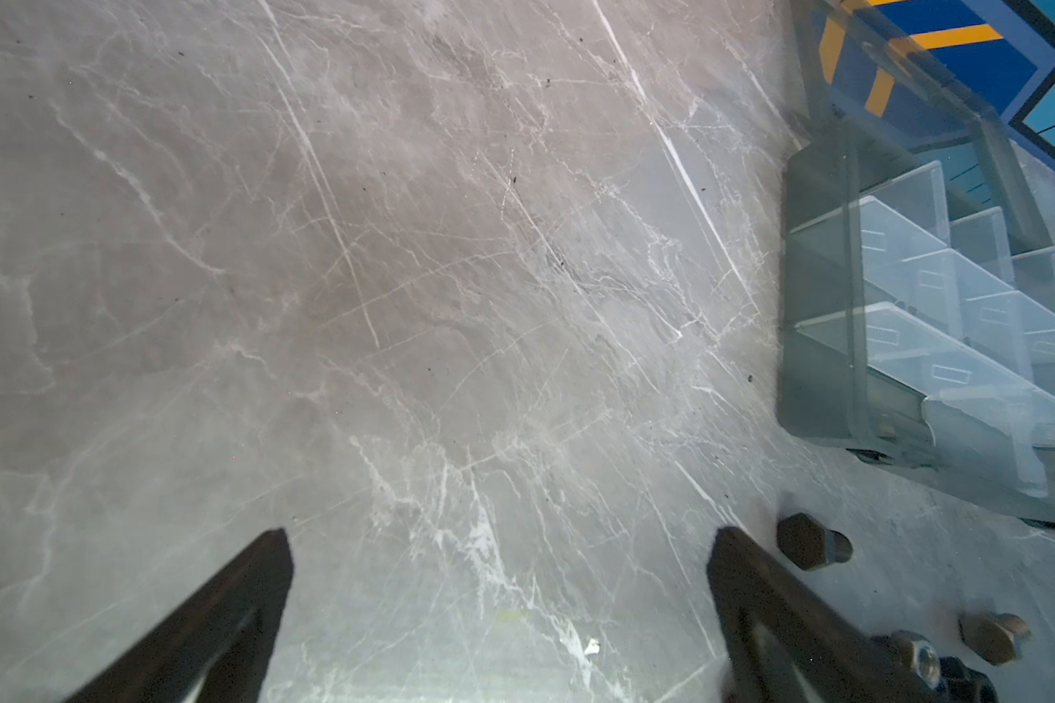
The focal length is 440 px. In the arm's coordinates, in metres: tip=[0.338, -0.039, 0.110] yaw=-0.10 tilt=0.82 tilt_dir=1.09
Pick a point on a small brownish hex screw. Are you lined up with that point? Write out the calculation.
Small brownish hex screw: pixel (994, 633)
Spot straight below the gripper: (409, 501)
Offset right in the image ~ 0.369 m
Offset up in the image ~ -0.089 m
Image right, in the arm's axes = (cos(yaw), sin(yaw)) = (cos(-0.10), sin(-0.10)) = (0.995, -0.100)
Image up, in the arm's axes = (-sin(yaw), cos(yaw)) = (0.100, 0.995)
Move = offset right * image right + offset up * image up = 0.369 * (0.995, -0.100) + (-0.089) * (0.100, 0.995) = (0.358, -0.125) m
Goal = tip + move = (0.338, -0.039) + (0.358, -0.125) = (0.696, -0.164) m
Distance to move = sqrt(0.358**2 + (-0.125)**2) = 0.379 m
Lined up (within 0.02 m)? 0.379 >= 0.02, so no
